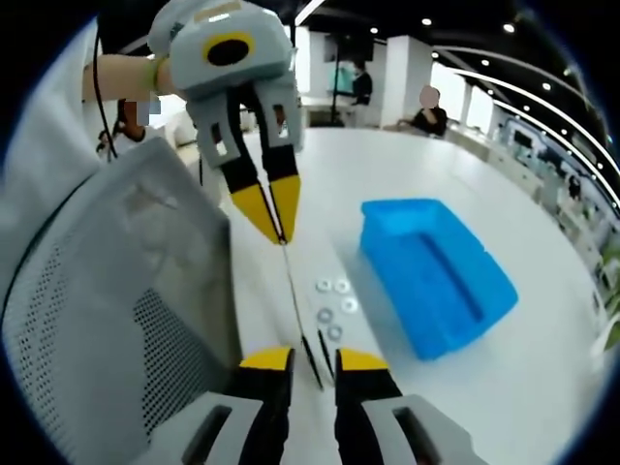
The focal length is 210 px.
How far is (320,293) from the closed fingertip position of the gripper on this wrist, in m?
0.068

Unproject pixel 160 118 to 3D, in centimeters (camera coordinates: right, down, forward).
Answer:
(-305.9, -260.1, 262.6)

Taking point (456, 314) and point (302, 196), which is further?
point (302, 196)

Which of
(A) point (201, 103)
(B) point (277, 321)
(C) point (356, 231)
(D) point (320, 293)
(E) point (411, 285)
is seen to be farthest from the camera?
(C) point (356, 231)

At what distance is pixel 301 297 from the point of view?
0.186 m

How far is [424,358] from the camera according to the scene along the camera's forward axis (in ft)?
0.437

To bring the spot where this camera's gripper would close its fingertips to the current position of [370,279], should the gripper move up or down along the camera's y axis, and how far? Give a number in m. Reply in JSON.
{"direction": "up", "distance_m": 0.030}

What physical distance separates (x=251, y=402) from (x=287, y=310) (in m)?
0.126

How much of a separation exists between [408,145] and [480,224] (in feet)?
1.530

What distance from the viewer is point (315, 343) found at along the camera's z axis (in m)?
0.155

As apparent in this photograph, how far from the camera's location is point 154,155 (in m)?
0.162

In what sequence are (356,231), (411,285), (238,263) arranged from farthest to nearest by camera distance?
(356,231) > (238,263) > (411,285)

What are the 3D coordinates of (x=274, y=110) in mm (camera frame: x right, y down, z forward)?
(-25, -90, 111)

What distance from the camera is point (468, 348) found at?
0.462ft

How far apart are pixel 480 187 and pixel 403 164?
0.851 ft

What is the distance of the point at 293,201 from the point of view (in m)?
0.132

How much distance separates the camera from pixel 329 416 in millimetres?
112

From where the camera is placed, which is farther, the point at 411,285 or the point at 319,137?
the point at 319,137

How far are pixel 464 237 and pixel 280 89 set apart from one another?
23.4 centimetres

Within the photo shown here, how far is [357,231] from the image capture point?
0.257 meters

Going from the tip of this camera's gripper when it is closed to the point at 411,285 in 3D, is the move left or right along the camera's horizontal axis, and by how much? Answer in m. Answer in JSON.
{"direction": "right", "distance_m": 0.073}

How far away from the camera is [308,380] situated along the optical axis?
13.3 centimetres

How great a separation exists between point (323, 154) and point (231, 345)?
0.448m

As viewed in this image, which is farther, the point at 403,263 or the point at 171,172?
the point at 171,172

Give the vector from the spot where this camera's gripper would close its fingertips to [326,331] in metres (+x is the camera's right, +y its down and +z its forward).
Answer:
(0.008, 0.009, 0.037)

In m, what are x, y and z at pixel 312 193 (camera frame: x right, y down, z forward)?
(-0.001, -0.088, 0.323)

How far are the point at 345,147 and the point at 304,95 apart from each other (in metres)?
3.835
